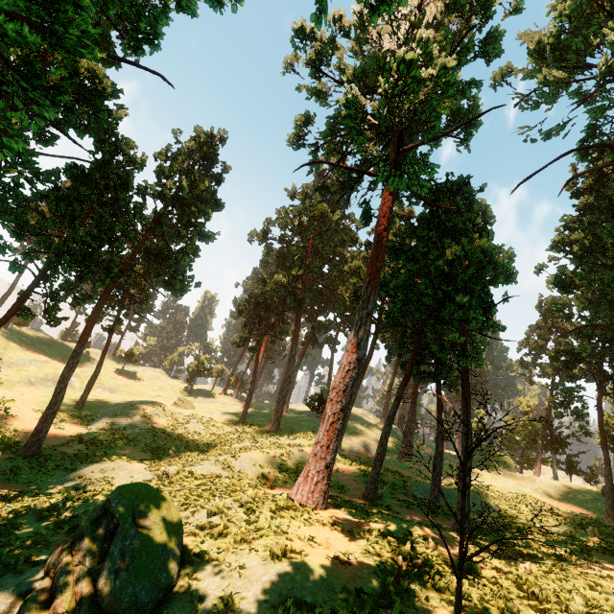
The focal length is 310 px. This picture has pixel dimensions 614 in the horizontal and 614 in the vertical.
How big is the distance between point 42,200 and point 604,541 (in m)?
39.8

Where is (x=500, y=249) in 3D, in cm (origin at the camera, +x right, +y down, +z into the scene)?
(1405, -415, 2231)

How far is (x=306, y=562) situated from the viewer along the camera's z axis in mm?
8633

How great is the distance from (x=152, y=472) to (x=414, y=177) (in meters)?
21.7

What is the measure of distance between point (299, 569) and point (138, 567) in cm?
410

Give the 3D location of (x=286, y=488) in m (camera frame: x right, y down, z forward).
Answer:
(-1.17, 10.33, 17.44)

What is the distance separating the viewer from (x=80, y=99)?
17984 mm

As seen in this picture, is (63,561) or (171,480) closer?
(63,561)

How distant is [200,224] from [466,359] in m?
25.4

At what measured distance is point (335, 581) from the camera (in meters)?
8.16

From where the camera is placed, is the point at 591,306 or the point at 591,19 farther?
the point at 591,306

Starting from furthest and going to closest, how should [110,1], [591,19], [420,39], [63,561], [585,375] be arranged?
1. [585,375]
2. [591,19]
3. [420,39]
4. [110,1]
5. [63,561]

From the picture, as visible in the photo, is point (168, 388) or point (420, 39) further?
point (168, 388)

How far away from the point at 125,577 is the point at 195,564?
6.11 ft

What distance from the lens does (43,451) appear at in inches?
830

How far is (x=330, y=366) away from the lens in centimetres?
4891

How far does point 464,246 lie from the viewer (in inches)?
725

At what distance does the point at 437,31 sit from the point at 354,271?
72.5 feet

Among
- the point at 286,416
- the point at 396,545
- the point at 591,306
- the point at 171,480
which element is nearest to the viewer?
the point at 396,545

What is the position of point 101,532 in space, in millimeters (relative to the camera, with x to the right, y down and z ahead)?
(-5383, 5910, 8031)

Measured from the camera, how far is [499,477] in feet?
120

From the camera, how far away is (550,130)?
17781 mm

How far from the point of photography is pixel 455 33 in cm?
2480
